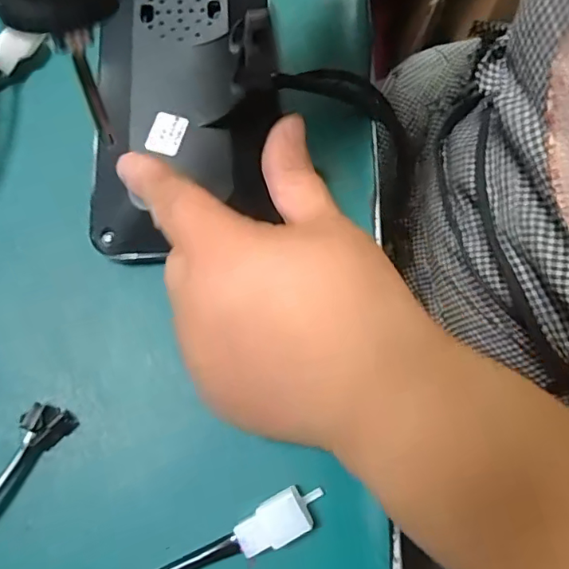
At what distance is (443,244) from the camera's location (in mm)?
346

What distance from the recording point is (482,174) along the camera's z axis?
301 millimetres

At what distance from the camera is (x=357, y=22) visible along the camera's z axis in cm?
30.4

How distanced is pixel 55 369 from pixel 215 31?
0.182 m

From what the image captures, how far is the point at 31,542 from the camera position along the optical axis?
0.222m

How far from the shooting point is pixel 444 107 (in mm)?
427

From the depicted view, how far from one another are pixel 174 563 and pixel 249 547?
33 millimetres

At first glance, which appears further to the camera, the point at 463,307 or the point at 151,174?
the point at 463,307

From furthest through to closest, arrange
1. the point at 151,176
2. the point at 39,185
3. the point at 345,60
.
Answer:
the point at 345,60, the point at 39,185, the point at 151,176

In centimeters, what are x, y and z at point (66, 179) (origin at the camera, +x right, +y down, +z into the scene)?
(-11.4, -5.5, 26.6)

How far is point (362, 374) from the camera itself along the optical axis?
0.582ft

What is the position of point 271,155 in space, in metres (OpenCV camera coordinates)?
(-0.006, -0.054, 0.214)

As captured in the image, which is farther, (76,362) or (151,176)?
(76,362)

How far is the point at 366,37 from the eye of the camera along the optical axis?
0.309 meters

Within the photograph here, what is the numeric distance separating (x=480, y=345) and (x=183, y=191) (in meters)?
0.235

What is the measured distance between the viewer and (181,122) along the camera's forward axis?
0.241m

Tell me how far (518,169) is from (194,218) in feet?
0.606

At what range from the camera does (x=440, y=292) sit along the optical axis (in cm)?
36.6

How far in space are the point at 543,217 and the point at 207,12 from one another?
0.198 metres

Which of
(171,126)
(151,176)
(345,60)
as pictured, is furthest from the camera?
(345,60)

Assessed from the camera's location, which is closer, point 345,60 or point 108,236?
point 108,236

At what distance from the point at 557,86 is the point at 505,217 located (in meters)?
0.078

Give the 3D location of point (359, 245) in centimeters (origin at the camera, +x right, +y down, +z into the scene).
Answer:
(2.7, -1.4, 19.0)
